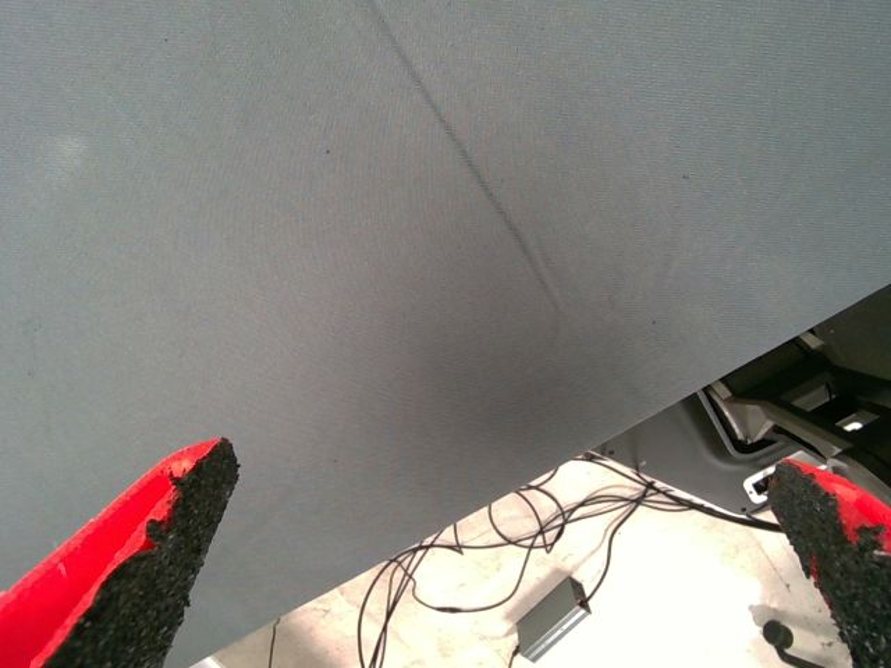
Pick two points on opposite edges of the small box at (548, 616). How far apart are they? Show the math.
Real size ≈ 9.7 cm
Opposite edges: (537, 604), (565, 634)
Apparent size = sqrt((565 - 537)^2 + (634 - 604)^2) = 41 px
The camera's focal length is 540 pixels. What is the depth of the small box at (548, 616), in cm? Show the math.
Depth = focal length * real size / apparent size = 540 * 9.7 / 41 = 127.8 cm
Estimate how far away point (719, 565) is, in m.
1.403
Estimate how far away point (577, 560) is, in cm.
137.5
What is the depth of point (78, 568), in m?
0.063
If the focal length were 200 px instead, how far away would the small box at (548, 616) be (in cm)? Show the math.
Depth = focal length * real size / apparent size = 200 * 9.7 / 41 = 47.3 cm
